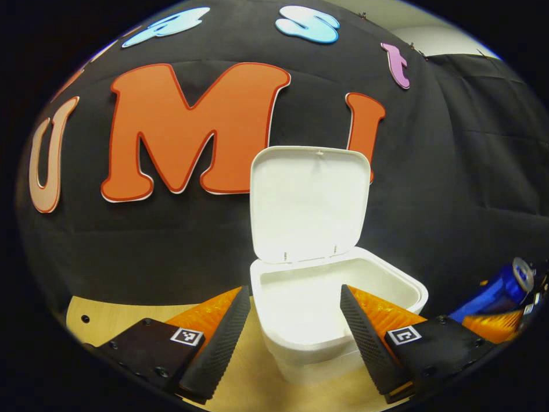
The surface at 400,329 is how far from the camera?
2.2 in
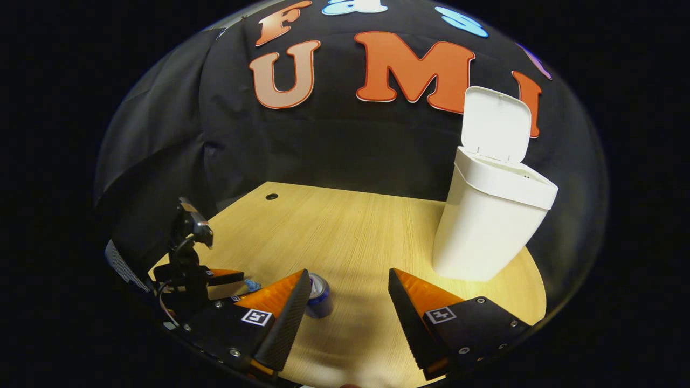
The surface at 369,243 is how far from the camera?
16.3 in
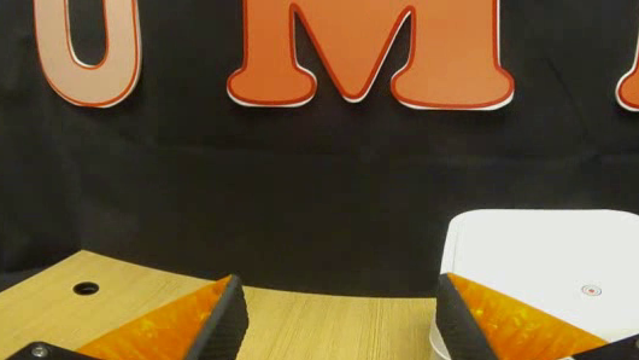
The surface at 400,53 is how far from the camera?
15.5 in
